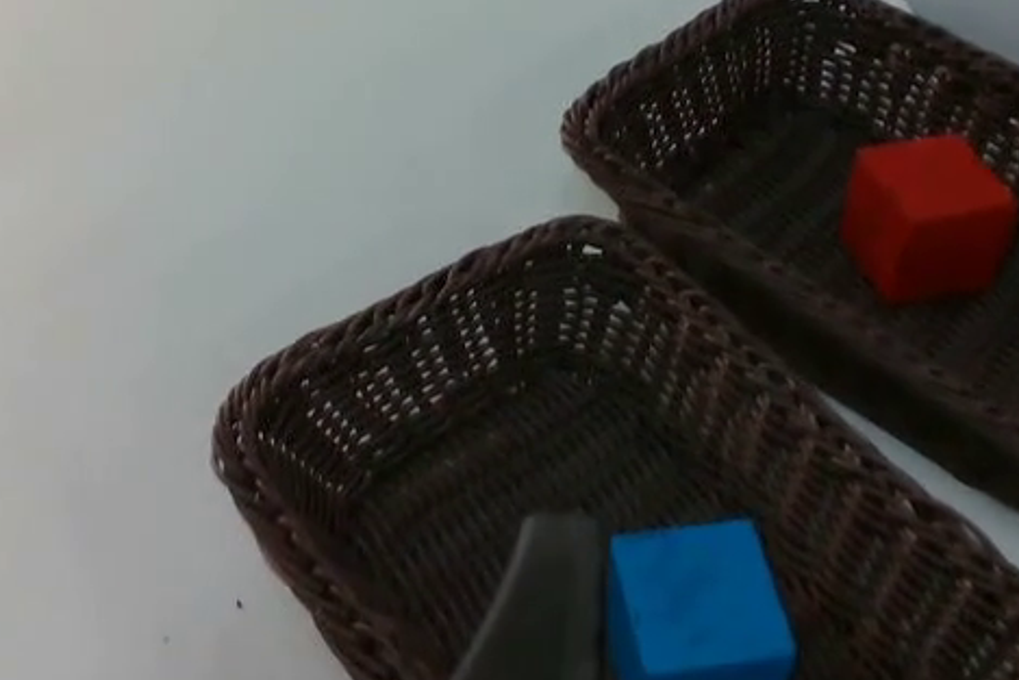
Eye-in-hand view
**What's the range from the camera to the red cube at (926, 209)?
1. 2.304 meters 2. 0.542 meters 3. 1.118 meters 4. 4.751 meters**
2

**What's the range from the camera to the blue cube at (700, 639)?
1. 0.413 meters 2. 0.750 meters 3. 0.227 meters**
1

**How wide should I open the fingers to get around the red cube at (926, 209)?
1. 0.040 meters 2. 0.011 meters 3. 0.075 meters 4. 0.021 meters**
3

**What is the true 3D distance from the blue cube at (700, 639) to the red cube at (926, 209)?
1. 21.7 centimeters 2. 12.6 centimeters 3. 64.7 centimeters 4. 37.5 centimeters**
1

